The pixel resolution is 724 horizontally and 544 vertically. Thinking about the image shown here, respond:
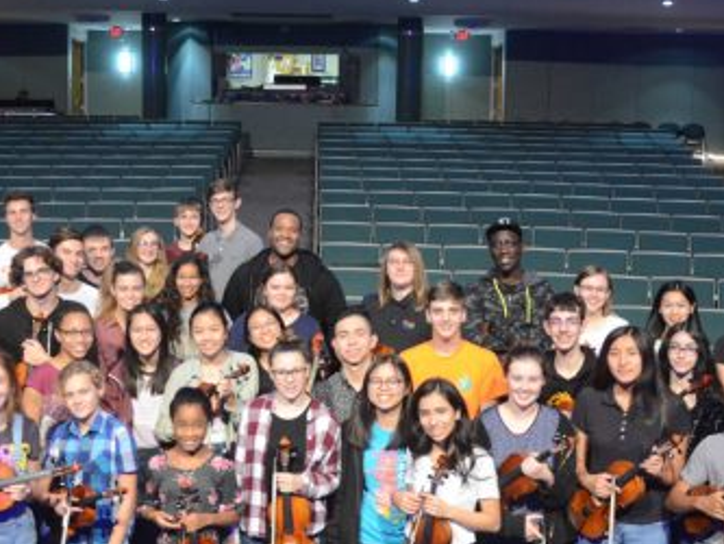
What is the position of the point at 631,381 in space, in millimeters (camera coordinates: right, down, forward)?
(911, 371, 3814)

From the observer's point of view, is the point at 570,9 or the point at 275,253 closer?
the point at 275,253

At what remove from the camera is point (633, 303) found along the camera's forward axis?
757 centimetres

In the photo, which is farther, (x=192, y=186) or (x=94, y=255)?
(x=192, y=186)

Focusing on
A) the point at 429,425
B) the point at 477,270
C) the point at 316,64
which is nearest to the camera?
the point at 429,425

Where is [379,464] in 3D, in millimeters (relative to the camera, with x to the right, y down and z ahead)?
(55, 618, 3593)

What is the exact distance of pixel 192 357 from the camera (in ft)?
14.5

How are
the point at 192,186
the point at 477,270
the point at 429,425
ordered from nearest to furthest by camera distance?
1. the point at 429,425
2. the point at 477,270
3. the point at 192,186

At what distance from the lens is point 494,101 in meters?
20.1

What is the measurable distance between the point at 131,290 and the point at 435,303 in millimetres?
1356

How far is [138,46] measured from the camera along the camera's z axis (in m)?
19.9

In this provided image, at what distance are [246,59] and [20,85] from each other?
4.26 meters

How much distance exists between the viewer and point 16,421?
3536 mm

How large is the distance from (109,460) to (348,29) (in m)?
16.3

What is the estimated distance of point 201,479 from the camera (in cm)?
363

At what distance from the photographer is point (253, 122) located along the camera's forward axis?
1888 centimetres

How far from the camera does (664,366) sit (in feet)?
14.0

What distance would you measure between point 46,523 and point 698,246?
6.46 meters

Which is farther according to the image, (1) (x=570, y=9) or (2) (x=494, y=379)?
(1) (x=570, y=9)

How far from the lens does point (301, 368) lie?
3.64 meters

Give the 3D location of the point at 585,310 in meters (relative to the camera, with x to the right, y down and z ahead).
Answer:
(0.95, 0.16, 4.78)

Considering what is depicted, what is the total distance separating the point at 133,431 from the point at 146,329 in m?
0.39

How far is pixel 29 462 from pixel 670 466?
207cm
